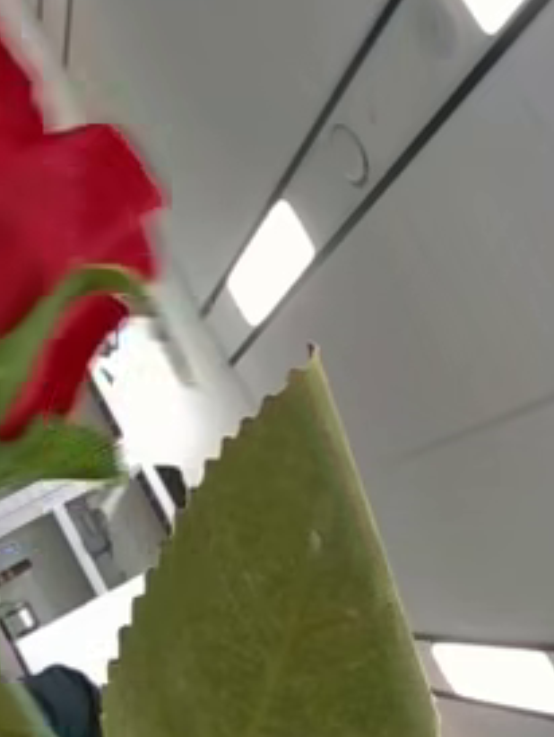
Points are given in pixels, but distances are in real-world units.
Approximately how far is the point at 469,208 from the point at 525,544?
4.769ft

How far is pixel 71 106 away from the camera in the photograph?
6.33 m

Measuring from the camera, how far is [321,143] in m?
4.05

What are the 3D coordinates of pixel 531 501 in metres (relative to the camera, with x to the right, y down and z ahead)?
(0.923, 0.491, 3.982)

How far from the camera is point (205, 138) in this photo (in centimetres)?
494.2

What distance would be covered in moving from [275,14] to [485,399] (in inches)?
62.64

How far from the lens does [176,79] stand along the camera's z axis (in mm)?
4894

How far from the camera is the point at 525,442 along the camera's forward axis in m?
3.82

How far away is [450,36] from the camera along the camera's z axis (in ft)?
10.15

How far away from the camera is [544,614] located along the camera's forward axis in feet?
14.15

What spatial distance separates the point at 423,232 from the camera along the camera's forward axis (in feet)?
12.21

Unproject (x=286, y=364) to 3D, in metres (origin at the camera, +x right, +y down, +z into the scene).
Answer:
(0.039, -0.020, 5.389)

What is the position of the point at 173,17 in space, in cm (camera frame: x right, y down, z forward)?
(-45.7, -153.8, 461.0)

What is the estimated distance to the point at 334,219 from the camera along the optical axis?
166.62 inches
